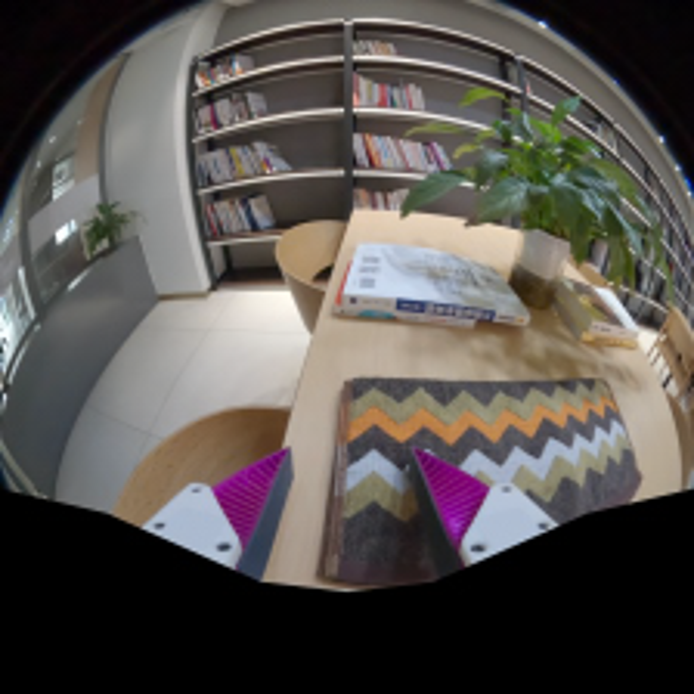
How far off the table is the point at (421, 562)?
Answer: It's 16 mm up.
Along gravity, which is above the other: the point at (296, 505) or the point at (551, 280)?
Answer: The point at (551, 280) is higher.
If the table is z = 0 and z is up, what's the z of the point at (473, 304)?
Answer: Its height is 34 mm.
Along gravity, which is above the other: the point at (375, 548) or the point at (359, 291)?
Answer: It's the point at (359, 291).
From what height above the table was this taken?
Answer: It's 209 mm up.
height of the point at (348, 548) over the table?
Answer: Its height is 16 mm.
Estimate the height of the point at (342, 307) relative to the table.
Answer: It's 15 mm up.
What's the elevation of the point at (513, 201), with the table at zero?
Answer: Its height is 171 mm.
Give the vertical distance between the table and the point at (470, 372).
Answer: Its height is 0 mm.
